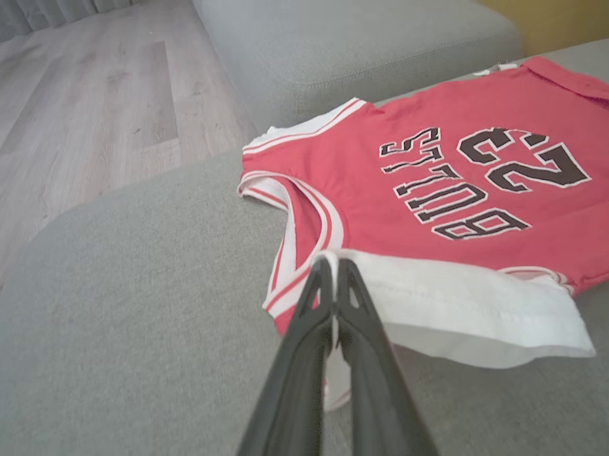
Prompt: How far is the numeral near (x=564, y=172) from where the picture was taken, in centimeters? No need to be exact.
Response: The numeral near (x=564, y=172) is at a depth of 24 centimeters.

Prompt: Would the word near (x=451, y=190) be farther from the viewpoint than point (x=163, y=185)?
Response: no

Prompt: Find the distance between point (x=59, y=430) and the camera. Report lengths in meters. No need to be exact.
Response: The estimated depth of point (x=59, y=430) from the camera is 0.20 meters.

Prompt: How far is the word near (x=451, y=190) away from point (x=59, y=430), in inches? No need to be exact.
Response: The estimated distance from point (x=59, y=430) to the word near (x=451, y=190) is 13 inches.

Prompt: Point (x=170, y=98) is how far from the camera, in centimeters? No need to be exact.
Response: Point (x=170, y=98) is at a depth of 140 centimeters.

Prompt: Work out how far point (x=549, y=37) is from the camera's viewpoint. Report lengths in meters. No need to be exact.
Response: Point (x=549, y=37) sits 0.61 meters from the camera.

